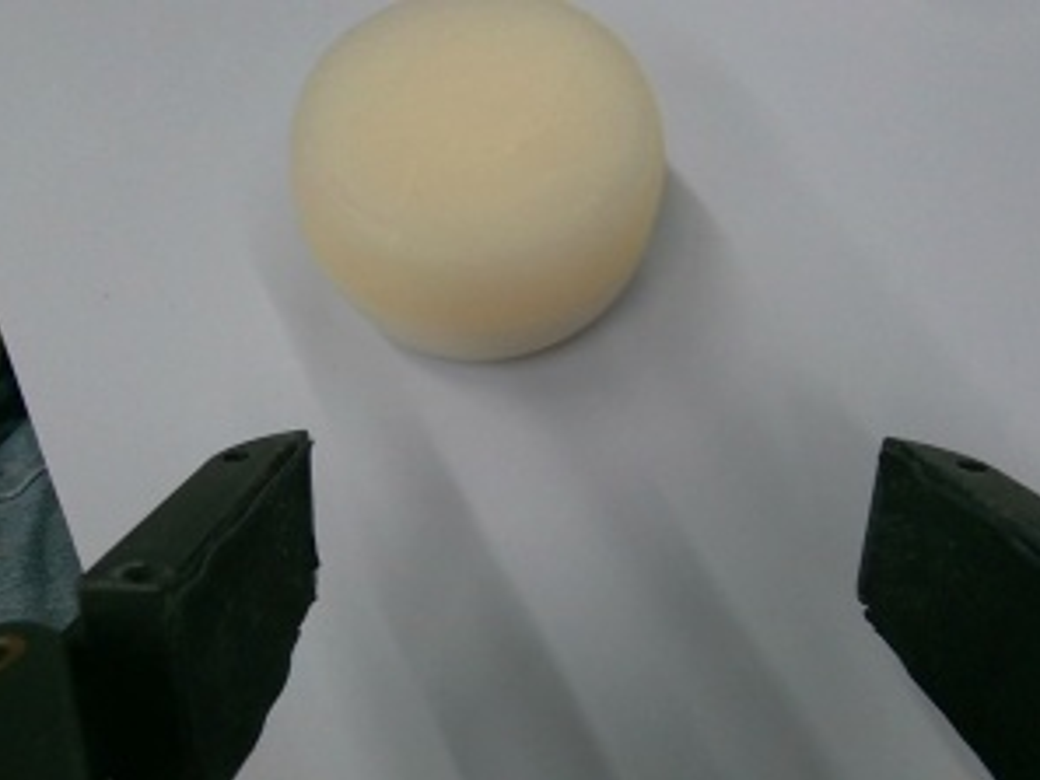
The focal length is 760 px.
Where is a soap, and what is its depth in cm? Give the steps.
Location: (481, 166)
Edge pixels: (292, 180), (667, 180)
Span in the image = 667 - 292 = 375 px
Real span: about 6.3 cm
Distance from the camera = focal length * real span / span in the image = 760 * 6.3 / 375 = 12.8 cm
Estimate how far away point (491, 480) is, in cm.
14.0
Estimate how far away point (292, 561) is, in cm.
8.8
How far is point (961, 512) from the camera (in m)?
0.08
